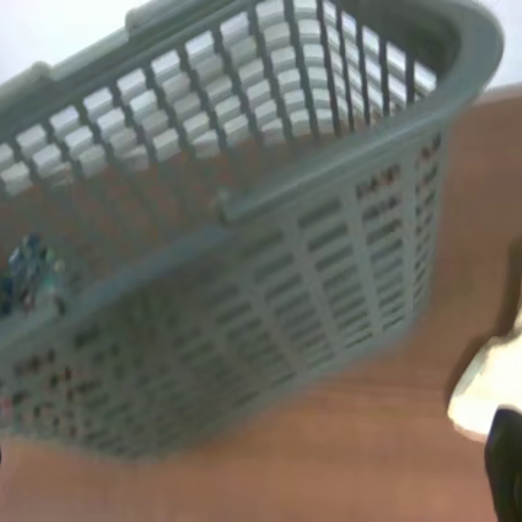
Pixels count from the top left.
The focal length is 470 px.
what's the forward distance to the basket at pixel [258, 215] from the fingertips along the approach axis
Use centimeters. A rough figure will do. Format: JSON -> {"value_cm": 14}
